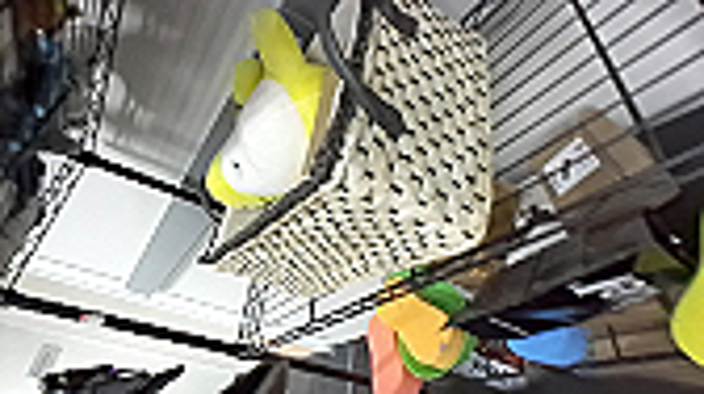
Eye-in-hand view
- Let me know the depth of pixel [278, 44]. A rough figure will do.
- Depth: 17in.
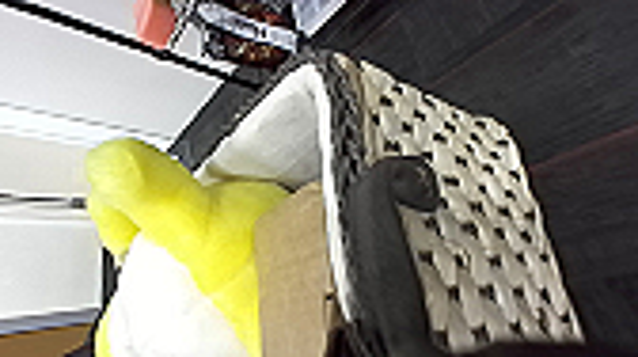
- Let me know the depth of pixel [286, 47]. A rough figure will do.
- Depth: 37in.
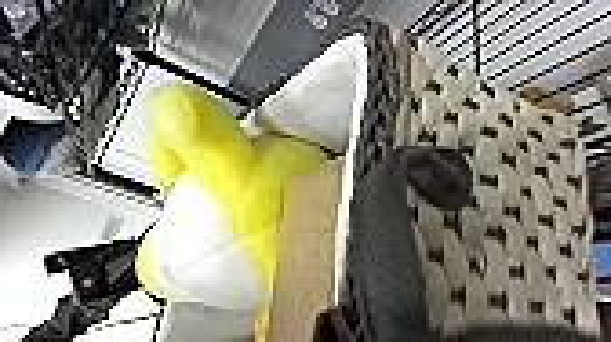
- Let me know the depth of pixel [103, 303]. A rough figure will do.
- Depth: 16in.
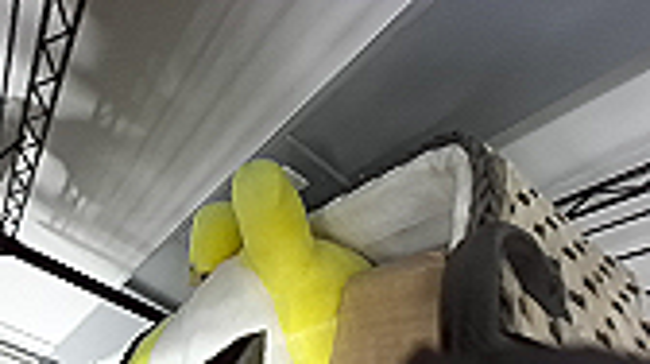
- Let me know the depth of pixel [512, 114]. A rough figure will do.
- Depth: 11in.
